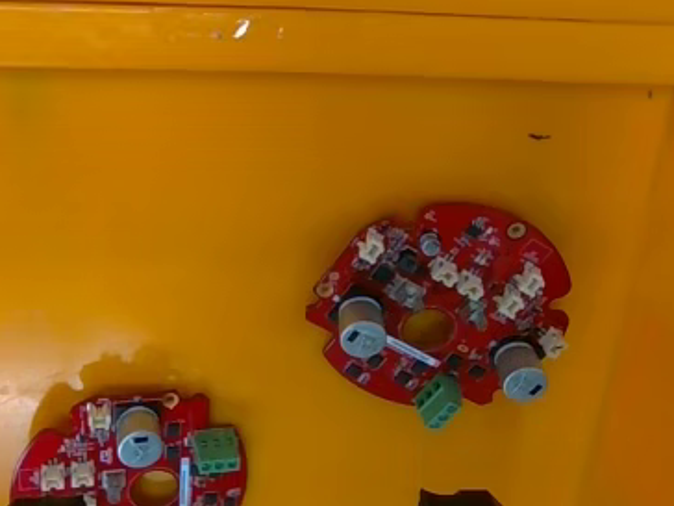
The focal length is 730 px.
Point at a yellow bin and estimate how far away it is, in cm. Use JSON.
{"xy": [100, 32], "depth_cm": 16.9}
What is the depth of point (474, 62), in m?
0.177
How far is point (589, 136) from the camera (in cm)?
25.5
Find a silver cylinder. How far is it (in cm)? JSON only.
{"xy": [137, 436], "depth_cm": 25.8}
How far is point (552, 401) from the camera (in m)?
0.294
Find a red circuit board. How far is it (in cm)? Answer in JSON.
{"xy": [493, 247], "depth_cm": 25.1}
